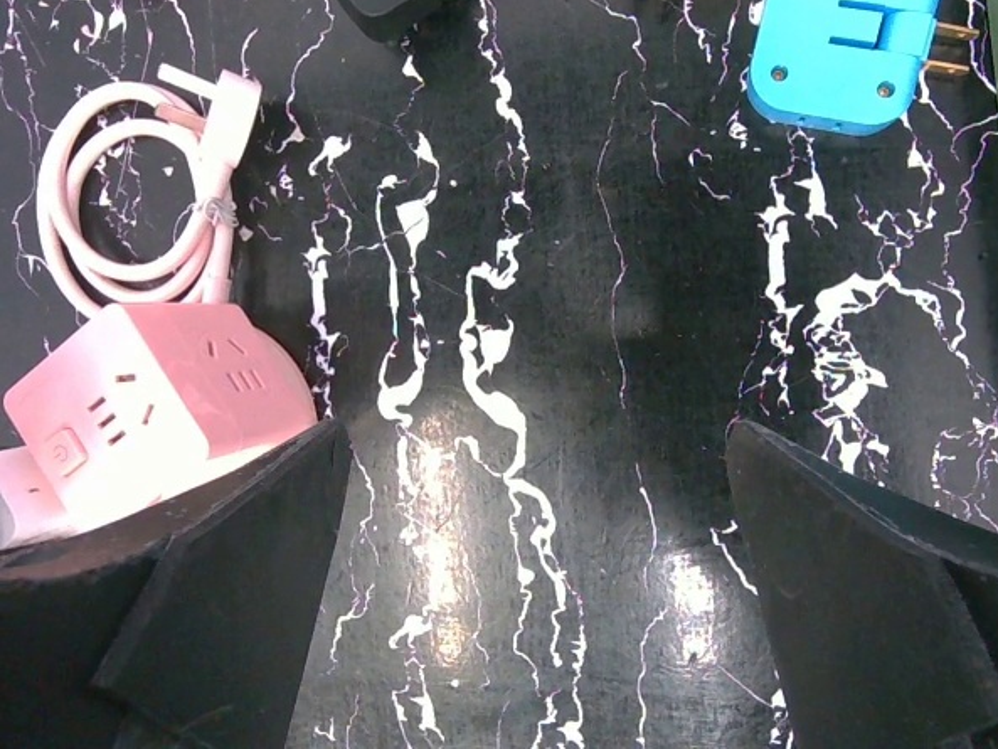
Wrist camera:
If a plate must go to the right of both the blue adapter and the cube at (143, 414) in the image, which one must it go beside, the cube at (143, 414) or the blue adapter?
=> the blue adapter
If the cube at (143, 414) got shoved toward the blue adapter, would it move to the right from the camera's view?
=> yes
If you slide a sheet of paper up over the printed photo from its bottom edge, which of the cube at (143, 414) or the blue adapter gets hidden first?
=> the cube
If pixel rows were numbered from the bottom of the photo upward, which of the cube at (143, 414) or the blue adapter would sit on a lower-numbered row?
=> the cube
